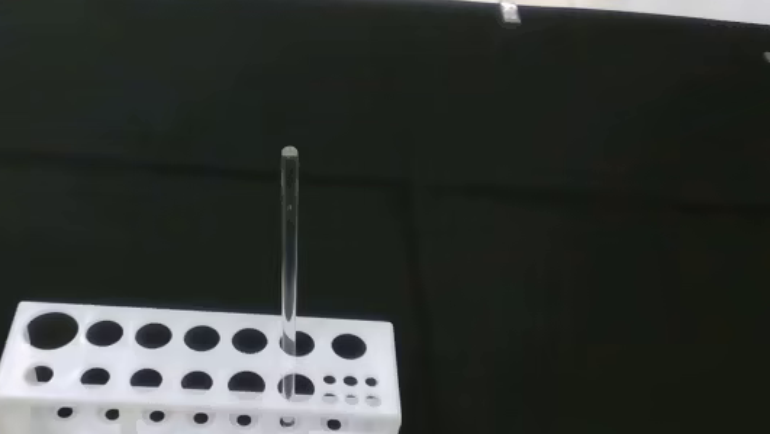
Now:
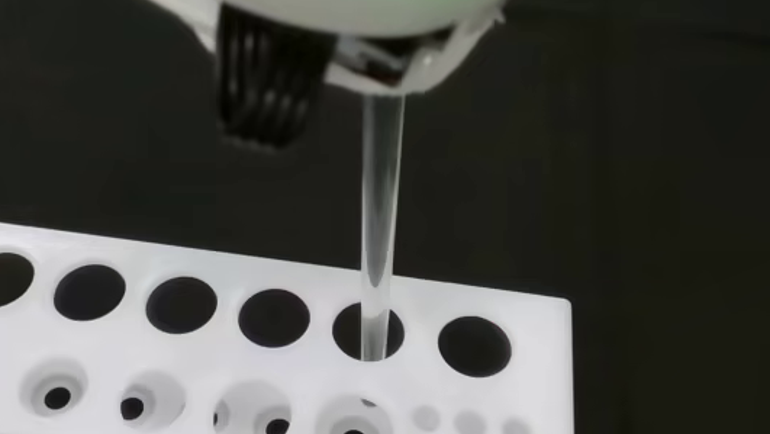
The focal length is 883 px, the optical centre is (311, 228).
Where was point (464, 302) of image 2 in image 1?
[341, 327]
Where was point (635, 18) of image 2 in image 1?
[424, 180]
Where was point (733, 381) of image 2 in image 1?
[486, 376]
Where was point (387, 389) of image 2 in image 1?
[309, 368]
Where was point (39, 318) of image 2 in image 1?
[131, 349]
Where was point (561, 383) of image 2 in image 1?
[390, 359]
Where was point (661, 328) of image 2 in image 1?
[448, 352]
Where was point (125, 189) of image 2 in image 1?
[130, 296]
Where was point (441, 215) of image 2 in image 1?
[322, 299]
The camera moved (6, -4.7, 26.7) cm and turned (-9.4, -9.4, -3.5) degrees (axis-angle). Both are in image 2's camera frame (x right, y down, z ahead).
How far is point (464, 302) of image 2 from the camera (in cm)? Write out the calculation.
In image 1: (341, 327)
Lens distortion: small
Corrected for the turn = (341, 327) rotated by (9.4, 9.4, 3.5) degrees = (486, 188)
Parallax in y = 188 − 302 = -114 px
Pixels from centre = 188 − 228 = -40 px
Depth = (focal length × move down − pixels from centre × move ahead) ÷ parallax = (883 × (-4.7) − (-40) × 26.7) ÷ (-114) = (-4150.1 − (-1068)) ÷ (-114) = -3082.1 ÷ (-114) = 27.0 cm
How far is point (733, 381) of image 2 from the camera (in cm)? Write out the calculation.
In image 1: (486, 376)
Lens distortion: small
Corrected for the turn = (486, 376) rotated by (9.4, 9.4, 3.5) degrees = (634, 248)
Parallax in y = 248 − 381 = -133 px
Pixels from centre = 248 − 228 = 20 px
Depth = (focal length × move down − pixels from centre × move ahead) ÷ parallax = (883 × (-4.7) − 20 × 26.7) ÷ (-133) = (-4150.1 − 534) ÷ (-133) = -4684.1 ÷ (-133) = 35.2 cm
